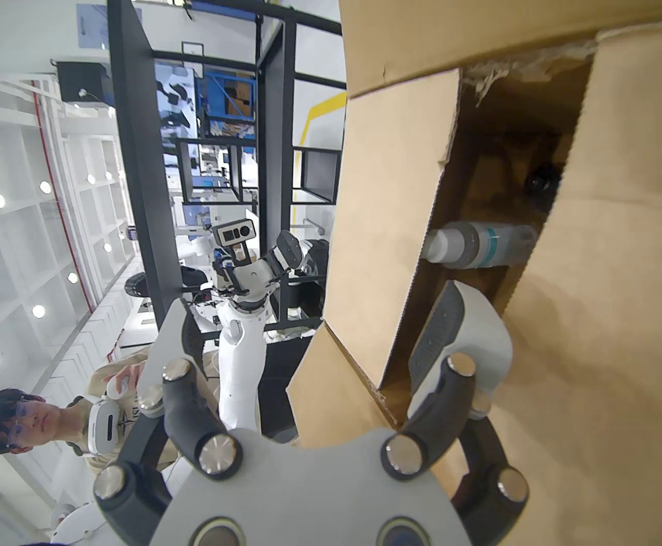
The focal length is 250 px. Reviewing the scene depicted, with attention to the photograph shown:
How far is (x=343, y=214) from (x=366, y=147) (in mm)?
63

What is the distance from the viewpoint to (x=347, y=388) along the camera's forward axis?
23.9cm

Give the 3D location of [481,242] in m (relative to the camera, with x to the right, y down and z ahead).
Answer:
(0.118, -0.026, 0.182)

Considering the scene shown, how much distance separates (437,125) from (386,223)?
7.0 cm

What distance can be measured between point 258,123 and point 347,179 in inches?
29.71

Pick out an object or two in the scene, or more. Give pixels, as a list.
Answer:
- clear bottle (477, 244)

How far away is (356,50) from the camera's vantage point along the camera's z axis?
163 millimetres

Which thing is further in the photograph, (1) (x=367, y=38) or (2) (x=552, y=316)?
(1) (x=367, y=38)

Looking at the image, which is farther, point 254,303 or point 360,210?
point 254,303

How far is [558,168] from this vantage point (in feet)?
0.62

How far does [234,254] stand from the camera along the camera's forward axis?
0.42 metres

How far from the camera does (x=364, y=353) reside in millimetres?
227

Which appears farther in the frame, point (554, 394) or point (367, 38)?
point (367, 38)

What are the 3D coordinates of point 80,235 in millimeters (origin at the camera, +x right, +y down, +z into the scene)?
(-3946, -705, 3881)

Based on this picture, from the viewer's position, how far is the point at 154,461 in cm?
7.0

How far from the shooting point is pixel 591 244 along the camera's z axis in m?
0.07

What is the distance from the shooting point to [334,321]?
27.0cm

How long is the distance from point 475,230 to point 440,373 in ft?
0.49
